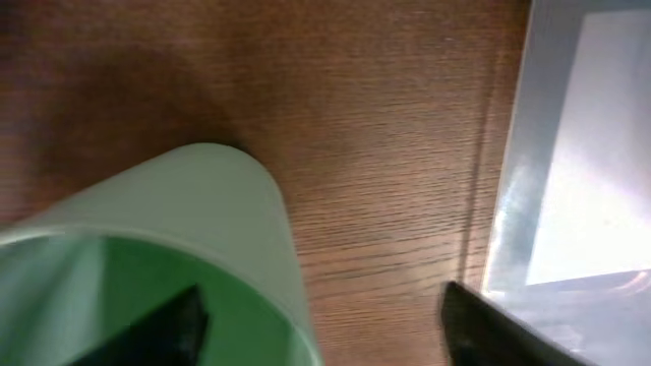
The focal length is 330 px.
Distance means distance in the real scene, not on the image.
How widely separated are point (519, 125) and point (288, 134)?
9.8 cm

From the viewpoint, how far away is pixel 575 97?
0.449 ft

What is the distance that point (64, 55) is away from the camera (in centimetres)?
11.5

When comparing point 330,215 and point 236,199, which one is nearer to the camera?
point 236,199

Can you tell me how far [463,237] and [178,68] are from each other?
14.5 centimetres

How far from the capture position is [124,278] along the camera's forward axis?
0.12m

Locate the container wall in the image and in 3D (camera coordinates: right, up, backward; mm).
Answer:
(529,183), at (94, 0, -152)

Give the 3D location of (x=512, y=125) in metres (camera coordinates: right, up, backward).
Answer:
(0.079, 0.025, -0.140)

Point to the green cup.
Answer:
(213,224)

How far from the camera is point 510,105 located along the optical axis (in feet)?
0.45

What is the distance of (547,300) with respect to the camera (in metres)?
0.18

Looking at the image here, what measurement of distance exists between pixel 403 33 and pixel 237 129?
73mm

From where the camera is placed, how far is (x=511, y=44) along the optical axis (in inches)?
5.03

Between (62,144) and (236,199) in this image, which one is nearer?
(236,199)

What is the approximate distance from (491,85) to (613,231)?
0.11 metres

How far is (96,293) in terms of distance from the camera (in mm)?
108

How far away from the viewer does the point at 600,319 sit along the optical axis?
192mm

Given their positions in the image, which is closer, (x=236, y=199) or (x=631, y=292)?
(x=236, y=199)

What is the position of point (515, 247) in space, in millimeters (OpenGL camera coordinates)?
(95, -32, -165)
